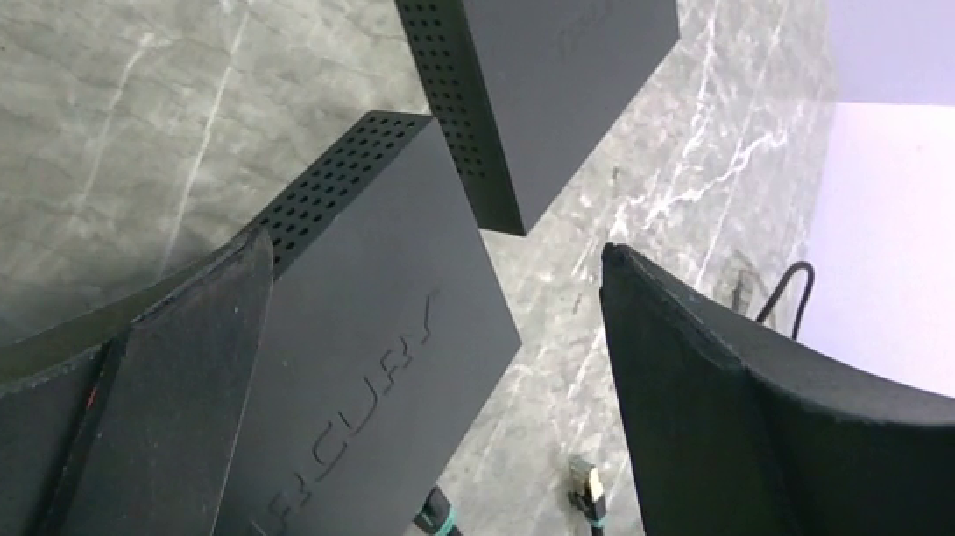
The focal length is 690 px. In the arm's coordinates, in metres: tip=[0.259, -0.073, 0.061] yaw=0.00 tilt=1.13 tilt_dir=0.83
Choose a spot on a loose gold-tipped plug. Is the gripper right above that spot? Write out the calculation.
Loose gold-tipped plug: at (593, 500)
Where the gripper would land: (347, 236)
Offset right in the picture ≈ 0.192 m
Offset up in the picture ≈ -0.182 m
Picture right, in the arm's axes = (cos(yaw), sin(yaw)) = (cos(0.00), sin(0.00)) = (1.000, 0.000)
Picture up, in the arm's axes = (-sin(yaw), cos(yaw)) = (0.000, 1.000)
Move = offset right × picture right + offset up × picture up = 0.192 × (1.000, 0.000) + (-0.182) × (0.000, 1.000) = (0.192, -0.182) m
New position = tip + move = (0.259, -0.073) + (0.192, -0.182) = (0.451, -0.255) m
Length of the move = √(0.192² + (-0.182)²) = 0.265 m
Lined up (within 0.02 m)? 0.265 ≥ 0.02, so no
